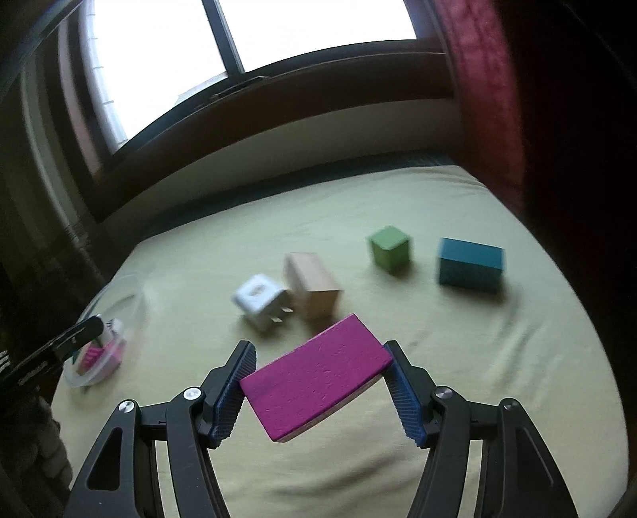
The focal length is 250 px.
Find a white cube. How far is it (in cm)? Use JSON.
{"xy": [258, 297], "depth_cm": 18.8}
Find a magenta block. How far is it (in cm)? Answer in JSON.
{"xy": [314, 382], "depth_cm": 8.3}
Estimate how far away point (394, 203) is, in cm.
28.6
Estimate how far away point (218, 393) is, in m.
0.074
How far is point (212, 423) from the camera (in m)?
0.063
